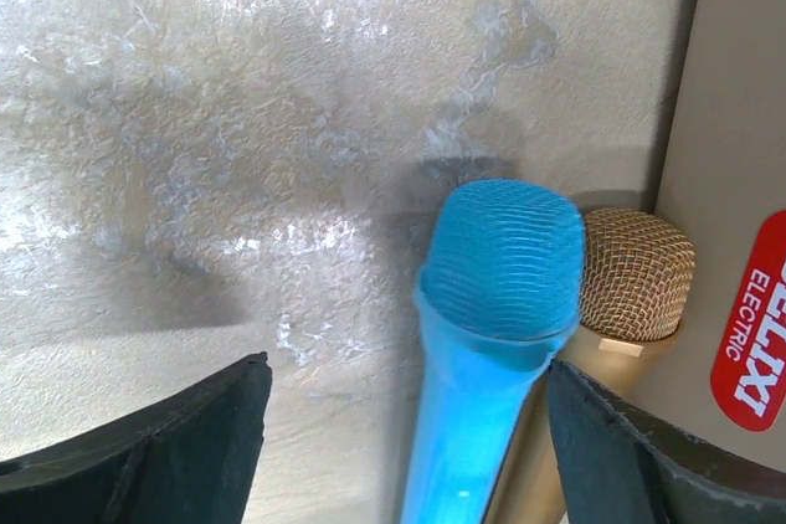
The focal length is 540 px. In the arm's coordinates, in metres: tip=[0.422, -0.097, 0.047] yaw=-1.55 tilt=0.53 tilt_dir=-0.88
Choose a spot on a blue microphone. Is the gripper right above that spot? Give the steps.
Blue microphone: at (497, 287)
Spot straight below the gripper: (369, 307)
Error right in the picture ≈ 0.021 m
Error up in the picture ≈ 0.026 m
Picture right, in the arm's axes = (cos(yaw), sin(yaw)) = (cos(-1.55), sin(-1.55)) = (0.021, -1.000)
Picture up, in the arm's axes = (-sin(yaw), cos(yaw)) = (1.000, 0.021)
Move = error right × picture right + error up × picture up = 0.021 × (0.021, -1.000) + 0.026 × (1.000, 0.021) = (0.026, -0.020) m
New position = tip + move = (0.422, -0.097) + (0.026, -0.020) = (0.448, -0.117) m
Distance to move = √(0.026² + (-0.020)²) = 0.033 m
Lined up (within 0.02 m)? 0.033 ≥ 0.02, so no
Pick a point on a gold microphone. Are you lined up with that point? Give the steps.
Gold microphone: at (640, 262)
Spot straight below the gripper: (369, 307)
Error right in the picture ≈ 0.073 m
Error up in the picture ≈ 0.020 m
Picture right, in the arm's axes = (cos(yaw), sin(yaw)) = (cos(-1.55), sin(-1.55)) = (0.021, -1.000)
Picture up, in the arm's axes = (-sin(yaw), cos(yaw)) = (1.000, 0.021)
Move = error right × picture right + error up × picture up = 0.073 × (0.021, -1.000) + 0.020 × (1.000, 0.021) = (0.022, -0.073) m
New position = tip + move = (0.422, -0.097) + (0.022, -0.073) = (0.444, -0.170) m
Distance to move = √(0.022² + (-0.073)²) = 0.076 m
Lined up (within 0.02 m)? 0.076 ≥ 0.02, so no
